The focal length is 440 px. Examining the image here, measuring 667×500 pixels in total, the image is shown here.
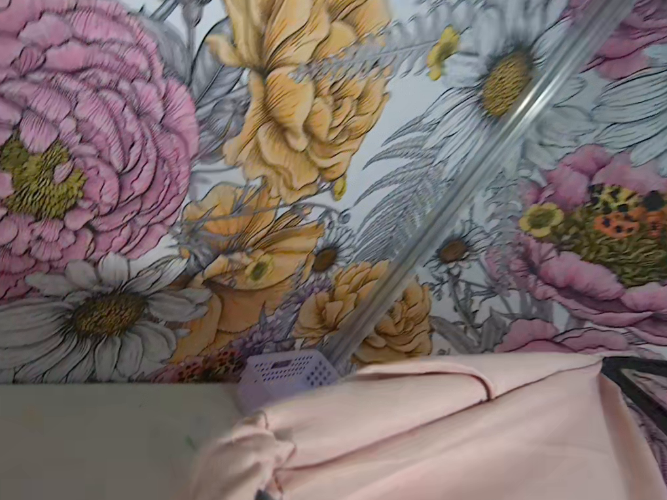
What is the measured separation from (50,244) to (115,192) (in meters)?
0.10

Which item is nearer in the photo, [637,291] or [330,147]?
[330,147]

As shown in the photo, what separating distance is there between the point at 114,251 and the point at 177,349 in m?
0.24

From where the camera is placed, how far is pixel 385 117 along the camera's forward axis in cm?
72.3

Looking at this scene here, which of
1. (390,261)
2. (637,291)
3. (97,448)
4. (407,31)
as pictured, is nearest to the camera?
(97,448)

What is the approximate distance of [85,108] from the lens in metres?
0.43

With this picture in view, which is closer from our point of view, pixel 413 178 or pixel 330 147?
pixel 330 147

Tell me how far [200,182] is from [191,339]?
0.29 metres

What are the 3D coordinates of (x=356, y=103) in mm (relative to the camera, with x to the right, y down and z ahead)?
(26, -197, 671)

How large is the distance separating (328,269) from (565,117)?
0.47 meters

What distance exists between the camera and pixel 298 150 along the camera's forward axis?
652 millimetres

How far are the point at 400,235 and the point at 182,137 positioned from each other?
53.4cm

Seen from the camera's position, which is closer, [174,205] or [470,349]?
[174,205]

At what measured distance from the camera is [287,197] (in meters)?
0.69

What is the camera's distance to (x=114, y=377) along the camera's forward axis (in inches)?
26.54

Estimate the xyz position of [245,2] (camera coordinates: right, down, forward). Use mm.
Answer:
(-99, -254, 487)

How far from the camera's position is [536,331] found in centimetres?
83.8

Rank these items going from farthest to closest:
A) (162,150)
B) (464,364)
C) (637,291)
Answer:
(637,291)
(162,150)
(464,364)

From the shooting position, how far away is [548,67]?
34.57 inches

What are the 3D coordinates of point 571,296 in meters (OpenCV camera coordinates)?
(0.374, 0.073, 0.819)

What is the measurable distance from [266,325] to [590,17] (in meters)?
0.73

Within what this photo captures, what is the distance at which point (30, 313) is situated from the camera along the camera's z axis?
512mm

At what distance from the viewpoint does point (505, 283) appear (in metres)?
0.88
